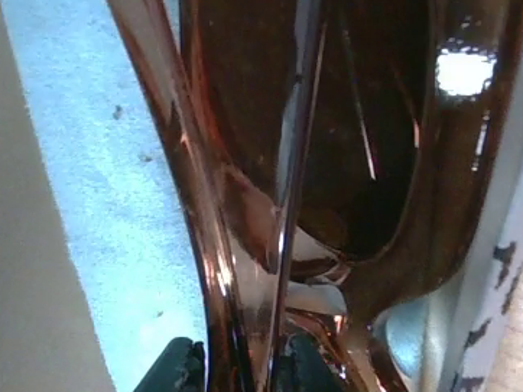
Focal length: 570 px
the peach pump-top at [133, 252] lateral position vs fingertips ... Peach pump-top not found
the sunglasses at [348, 78] up/down offset (gripper frame) ... Up: 4.3 cm
